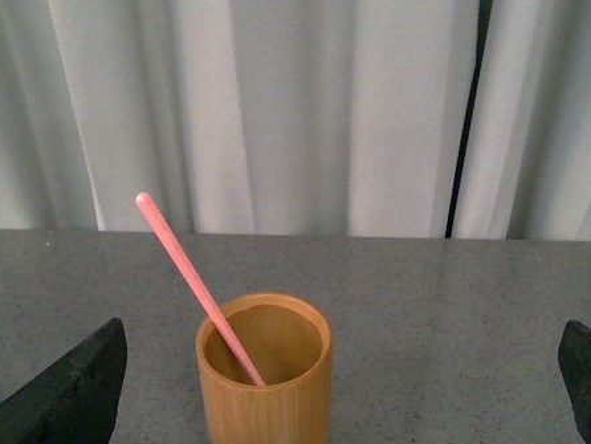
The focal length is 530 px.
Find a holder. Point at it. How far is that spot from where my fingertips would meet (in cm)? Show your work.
Where the fingertips would meet: pixel (331, 334), depth ≈ 10.0 cm
Holder: pixel (264, 412), depth ≈ 28.7 cm
Forward = object depth - fingertip depth = 28.7 - 10.0 = 18.7 cm
Right of the fingertips ≈ -2.2 cm
Down from the fingertips ≈ 8.5 cm
Straight-line distance = sqrt(forward^2 + right^2 + down^2) = sqrt(18.7^2 + (-2.2)^2 + 8.5^2) = 20.7 cm
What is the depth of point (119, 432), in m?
0.402
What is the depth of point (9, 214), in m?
0.665
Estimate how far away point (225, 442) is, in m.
0.305
